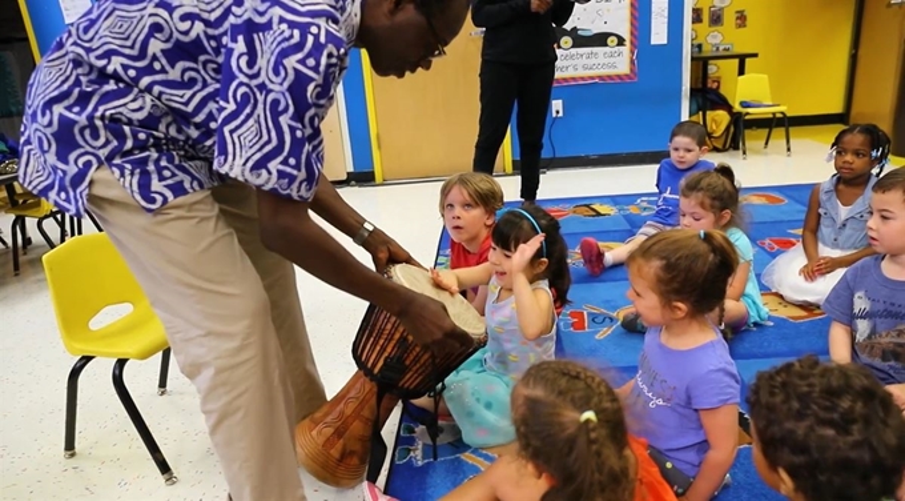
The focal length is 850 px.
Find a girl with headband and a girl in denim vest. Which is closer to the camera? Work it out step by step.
Girl with headband: at (507, 320), depth ≈ 199.4 cm
Girl in denim vest: at (833, 219), depth ≈ 254.3 cm
Compare the depths: 199.4 < 254.3
Closer to the camera: girl with headband
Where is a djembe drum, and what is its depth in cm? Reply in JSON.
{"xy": [381, 387], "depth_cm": 184.3}
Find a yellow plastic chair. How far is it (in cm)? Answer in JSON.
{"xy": [119, 340], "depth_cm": 200.2}
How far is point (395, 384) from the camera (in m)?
1.83
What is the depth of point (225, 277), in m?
1.50
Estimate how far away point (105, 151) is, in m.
1.44
